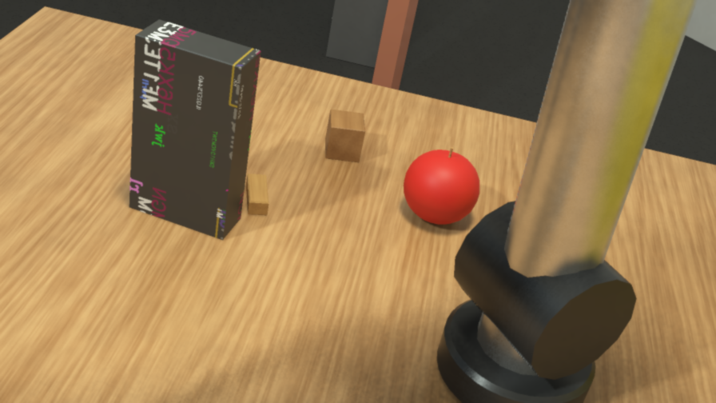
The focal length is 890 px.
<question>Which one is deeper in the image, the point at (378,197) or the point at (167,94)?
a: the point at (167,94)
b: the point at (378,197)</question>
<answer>b</answer>
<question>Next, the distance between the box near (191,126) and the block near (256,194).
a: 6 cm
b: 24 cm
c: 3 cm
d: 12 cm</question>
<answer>d</answer>
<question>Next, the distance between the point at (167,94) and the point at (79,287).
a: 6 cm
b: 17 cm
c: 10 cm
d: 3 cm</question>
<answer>b</answer>
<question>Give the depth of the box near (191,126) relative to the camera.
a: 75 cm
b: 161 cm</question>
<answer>a</answer>
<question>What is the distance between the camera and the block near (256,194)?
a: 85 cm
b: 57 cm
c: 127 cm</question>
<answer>a</answer>
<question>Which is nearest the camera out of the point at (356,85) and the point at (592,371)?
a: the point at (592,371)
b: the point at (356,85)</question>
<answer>a</answer>
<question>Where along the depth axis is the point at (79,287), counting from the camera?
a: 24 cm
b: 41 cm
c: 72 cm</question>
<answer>c</answer>
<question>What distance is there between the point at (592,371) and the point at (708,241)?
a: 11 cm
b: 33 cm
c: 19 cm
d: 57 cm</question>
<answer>b</answer>
